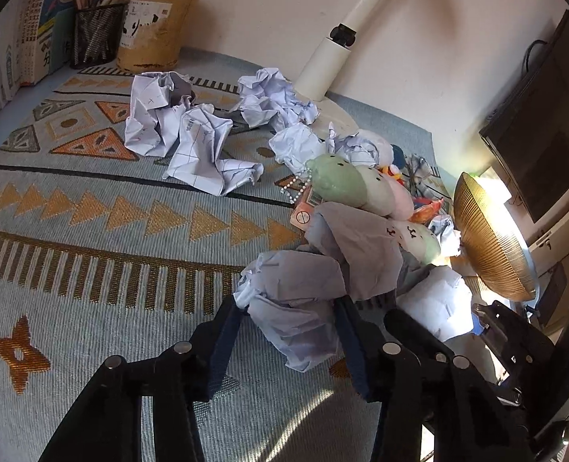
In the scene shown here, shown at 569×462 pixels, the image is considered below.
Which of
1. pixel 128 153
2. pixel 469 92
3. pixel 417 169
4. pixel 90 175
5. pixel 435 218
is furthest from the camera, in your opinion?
pixel 469 92

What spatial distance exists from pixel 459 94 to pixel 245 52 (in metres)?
0.463

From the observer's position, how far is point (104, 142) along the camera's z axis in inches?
5.79

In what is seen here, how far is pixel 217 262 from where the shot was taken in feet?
0.451

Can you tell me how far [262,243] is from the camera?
0.523 ft

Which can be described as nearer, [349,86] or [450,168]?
[349,86]

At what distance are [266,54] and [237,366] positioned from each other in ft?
1.370

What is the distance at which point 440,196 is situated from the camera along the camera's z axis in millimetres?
402

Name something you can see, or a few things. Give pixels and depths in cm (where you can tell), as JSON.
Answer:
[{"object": "crumpled paper ball", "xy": [296, 295], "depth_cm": 10.6}, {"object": "dark monitor", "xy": [543, 133]}]

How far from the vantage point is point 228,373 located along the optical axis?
0.339 ft

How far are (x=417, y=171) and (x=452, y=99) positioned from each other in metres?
0.314

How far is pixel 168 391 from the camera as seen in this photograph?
0.053 m

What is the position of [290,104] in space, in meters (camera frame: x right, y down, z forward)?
(0.006, -0.131, 0.230)

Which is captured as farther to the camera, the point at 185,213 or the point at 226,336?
the point at 185,213

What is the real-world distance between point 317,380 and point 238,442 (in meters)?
0.057

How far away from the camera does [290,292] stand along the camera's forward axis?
0.105 metres

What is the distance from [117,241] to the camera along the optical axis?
0.115m

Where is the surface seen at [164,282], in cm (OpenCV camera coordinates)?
(-6.4, 2.7, 11.6)
